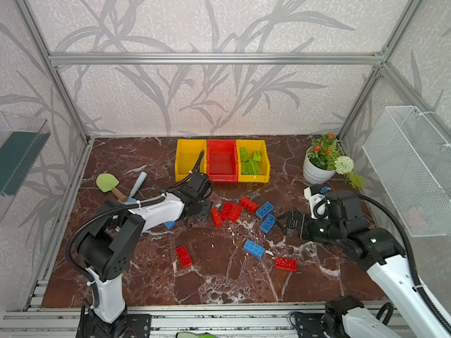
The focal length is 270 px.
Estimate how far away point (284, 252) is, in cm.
89.5
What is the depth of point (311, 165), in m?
0.991
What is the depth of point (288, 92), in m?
1.106
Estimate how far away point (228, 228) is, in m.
0.948
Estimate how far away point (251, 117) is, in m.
1.198
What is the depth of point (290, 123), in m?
1.231
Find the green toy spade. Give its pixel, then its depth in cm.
(105, 182), 107.2 cm
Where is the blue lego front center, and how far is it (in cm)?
(254, 248), 88.6 cm
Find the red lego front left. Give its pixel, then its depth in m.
(182, 253), 0.873 m
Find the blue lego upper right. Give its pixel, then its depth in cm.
(262, 212), 96.6 cm
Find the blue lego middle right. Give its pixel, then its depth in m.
(267, 225), 0.934 m
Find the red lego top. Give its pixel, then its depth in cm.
(246, 203), 98.6 cm
